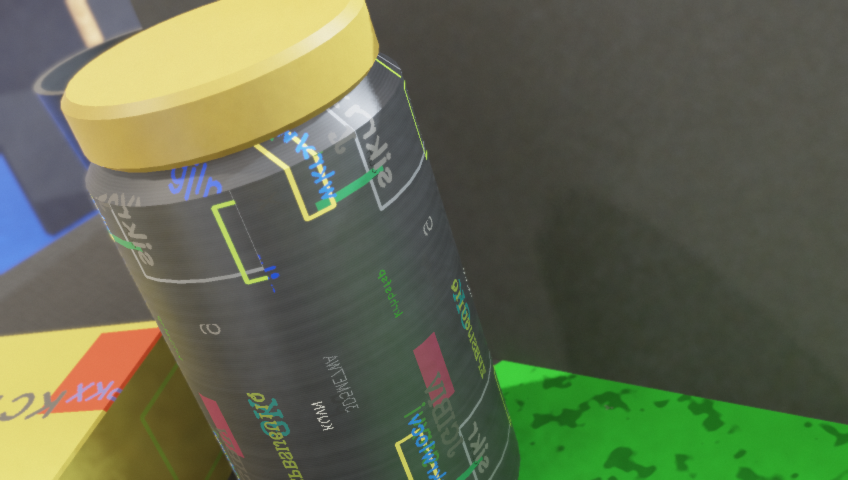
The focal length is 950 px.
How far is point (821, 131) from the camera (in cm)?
20.9
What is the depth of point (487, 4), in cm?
23.9
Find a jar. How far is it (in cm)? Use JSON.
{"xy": [293, 243], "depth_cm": 19.2}
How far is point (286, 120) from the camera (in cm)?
18.5
